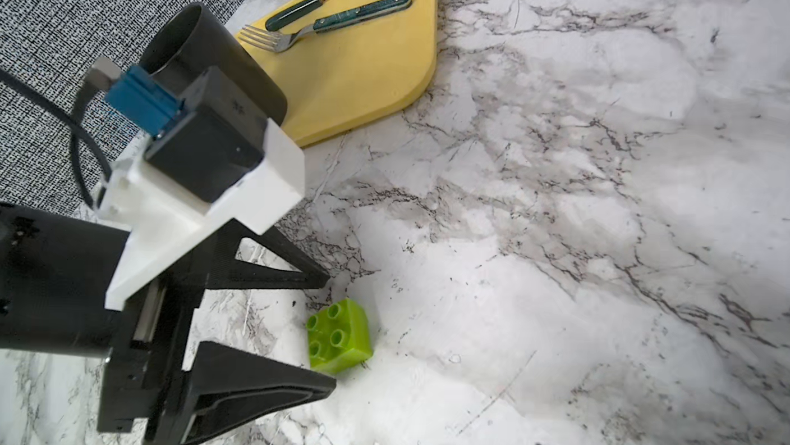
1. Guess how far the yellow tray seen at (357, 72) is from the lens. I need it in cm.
About 34.2 cm.
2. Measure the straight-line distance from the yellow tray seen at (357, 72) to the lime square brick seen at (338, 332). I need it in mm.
About 233 mm.
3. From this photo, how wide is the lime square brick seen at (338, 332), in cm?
About 3.7 cm.
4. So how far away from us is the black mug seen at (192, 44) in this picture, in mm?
About 296 mm.
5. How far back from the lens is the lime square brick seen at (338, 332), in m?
About 0.220 m.
